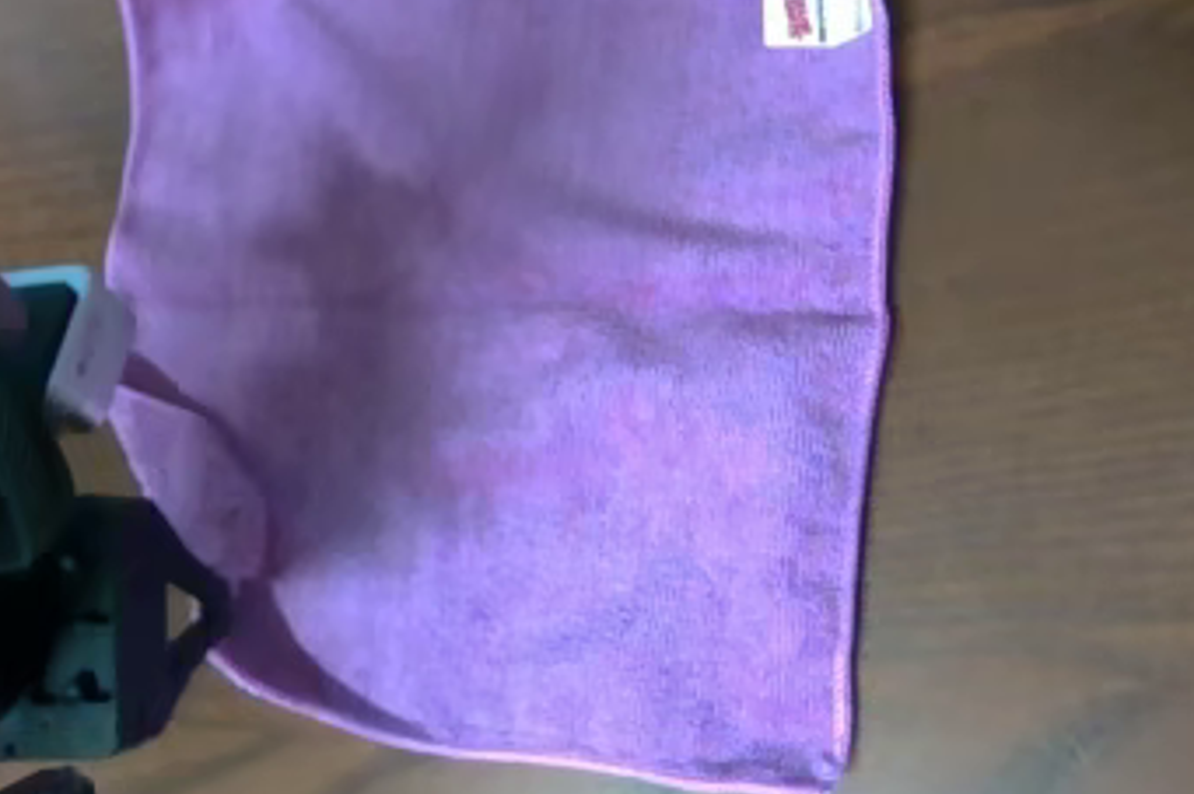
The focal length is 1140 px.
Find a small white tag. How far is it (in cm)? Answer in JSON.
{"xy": [814, 12], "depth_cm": 35.1}
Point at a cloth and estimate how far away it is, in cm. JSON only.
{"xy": [502, 229], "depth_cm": 38.6}
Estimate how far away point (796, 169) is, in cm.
34.7
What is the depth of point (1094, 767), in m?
0.298
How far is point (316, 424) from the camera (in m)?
0.406
